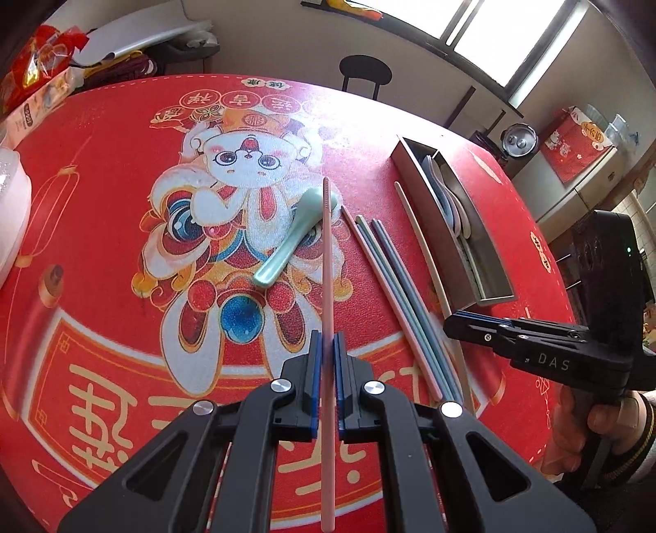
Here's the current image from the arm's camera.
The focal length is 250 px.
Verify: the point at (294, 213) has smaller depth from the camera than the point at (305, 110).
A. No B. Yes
B.
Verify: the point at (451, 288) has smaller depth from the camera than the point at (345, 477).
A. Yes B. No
B.
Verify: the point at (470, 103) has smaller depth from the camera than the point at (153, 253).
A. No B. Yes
A.
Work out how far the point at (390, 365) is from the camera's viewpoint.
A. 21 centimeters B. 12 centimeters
A.
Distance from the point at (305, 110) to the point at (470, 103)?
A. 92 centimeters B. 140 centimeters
B.
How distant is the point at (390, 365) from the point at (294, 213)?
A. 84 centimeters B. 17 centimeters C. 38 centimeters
B.
